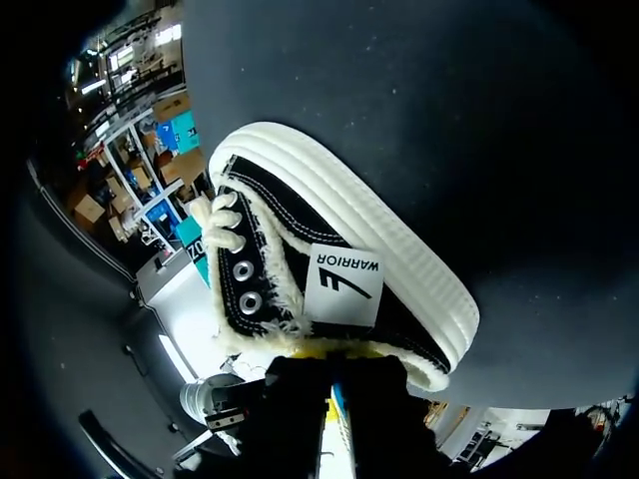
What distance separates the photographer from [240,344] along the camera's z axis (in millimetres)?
75

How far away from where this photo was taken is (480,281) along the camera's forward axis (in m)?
0.091

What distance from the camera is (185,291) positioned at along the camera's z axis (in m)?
3.086

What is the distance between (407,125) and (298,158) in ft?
0.207

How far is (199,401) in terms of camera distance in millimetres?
192

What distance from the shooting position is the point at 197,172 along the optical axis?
48.53 inches

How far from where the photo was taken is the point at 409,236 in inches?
3.98

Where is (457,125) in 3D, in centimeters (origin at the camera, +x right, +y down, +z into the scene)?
(4.7, -4.9, 5.7)

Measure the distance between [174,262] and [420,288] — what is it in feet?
14.027

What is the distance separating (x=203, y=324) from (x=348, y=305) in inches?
149.63

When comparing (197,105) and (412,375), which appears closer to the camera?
(412,375)

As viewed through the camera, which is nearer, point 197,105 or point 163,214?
point 197,105

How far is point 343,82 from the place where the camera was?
7.6 centimetres

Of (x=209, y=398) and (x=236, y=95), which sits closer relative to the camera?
(x=236, y=95)

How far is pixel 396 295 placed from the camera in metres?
0.091

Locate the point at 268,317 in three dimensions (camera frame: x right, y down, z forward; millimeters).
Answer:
(-28, 27, 83)

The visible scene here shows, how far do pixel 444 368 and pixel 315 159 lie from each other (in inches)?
5.41
